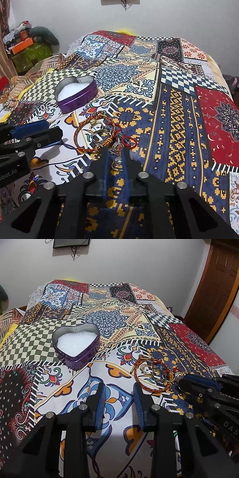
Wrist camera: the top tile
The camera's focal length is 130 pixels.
1. Say which is nearer to the lens: the spot at pixel (14, 178) or the small silver charm @ (116, 162).
The spot at pixel (14, 178).
2. What is the depth value of the spot at pixel (117, 18)?
104.7cm.
3. What is the true 3D distance from the spot at pixel (132, 144) to the small silver charm @ (116, 162)?
2.9cm.
4. Tell me the distance from the viewpoint to the spot at pixel (109, 219).
7.2cm.
5. what is distance of the spot at pixel (124, 83) to the camera
26.8cm.
